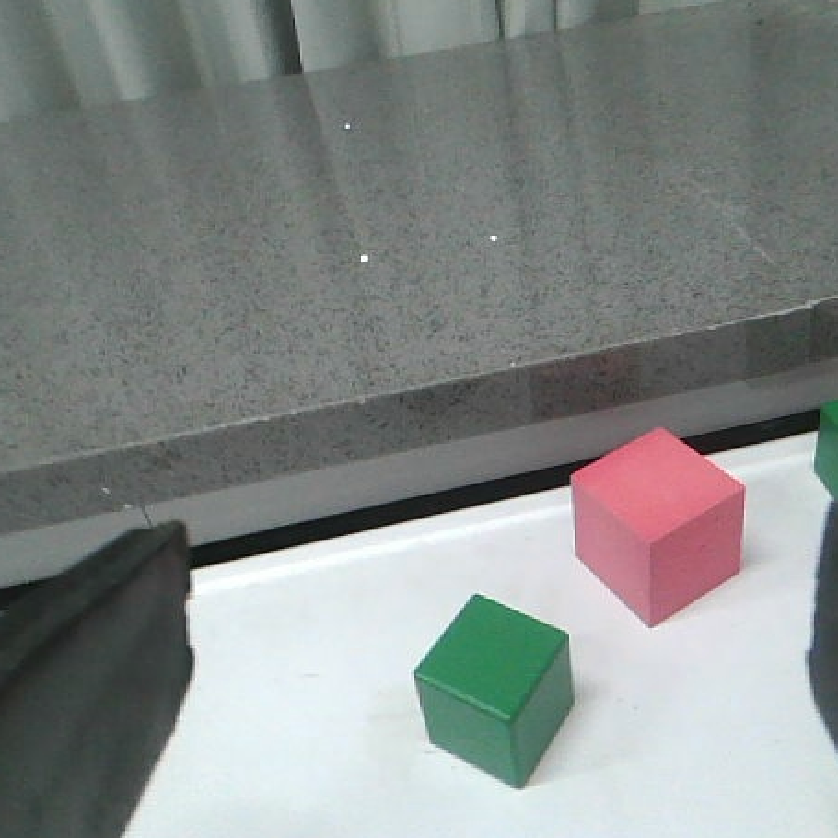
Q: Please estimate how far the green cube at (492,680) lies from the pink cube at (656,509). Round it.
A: Close to 4 in.
